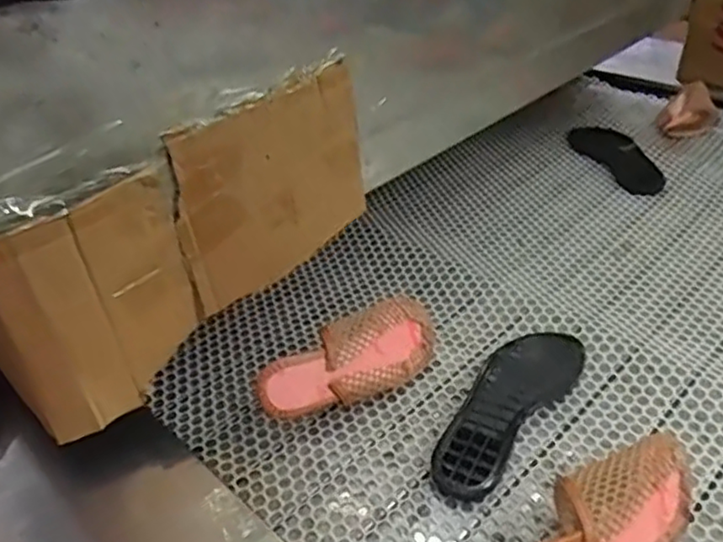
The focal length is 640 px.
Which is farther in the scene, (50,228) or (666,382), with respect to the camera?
(666,382)

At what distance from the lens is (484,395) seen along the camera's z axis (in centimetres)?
68.4

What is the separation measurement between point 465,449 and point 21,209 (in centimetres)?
44.6

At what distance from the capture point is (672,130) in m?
1.12

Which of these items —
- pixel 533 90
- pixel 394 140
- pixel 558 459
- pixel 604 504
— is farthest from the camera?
pixel 533 90

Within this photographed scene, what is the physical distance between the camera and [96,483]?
643mm

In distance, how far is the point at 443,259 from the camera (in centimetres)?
89.8

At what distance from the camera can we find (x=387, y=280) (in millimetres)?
882

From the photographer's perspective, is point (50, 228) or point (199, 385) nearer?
point (50, 228)

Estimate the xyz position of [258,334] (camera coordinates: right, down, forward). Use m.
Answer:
(-0.129, 0.080, 0.804)

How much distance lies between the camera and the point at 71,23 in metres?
0.45

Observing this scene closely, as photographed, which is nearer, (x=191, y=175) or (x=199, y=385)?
(x=191, y=175)

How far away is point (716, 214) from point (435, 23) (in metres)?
0.53

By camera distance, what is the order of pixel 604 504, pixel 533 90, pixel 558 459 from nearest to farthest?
1. pixel 604 504
2. pixel 558 459
3. pixel 533 90

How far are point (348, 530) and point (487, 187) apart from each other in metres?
0.66

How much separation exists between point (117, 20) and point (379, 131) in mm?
339

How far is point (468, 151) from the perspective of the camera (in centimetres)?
119.1

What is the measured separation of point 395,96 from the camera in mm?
759

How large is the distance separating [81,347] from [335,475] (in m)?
0.27

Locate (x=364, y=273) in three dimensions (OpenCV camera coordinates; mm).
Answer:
(5, 3, 893)

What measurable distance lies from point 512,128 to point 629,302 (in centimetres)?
55.0

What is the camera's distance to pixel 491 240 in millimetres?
946

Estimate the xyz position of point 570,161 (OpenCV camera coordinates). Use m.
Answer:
(0.374, -0.197, 1.151)
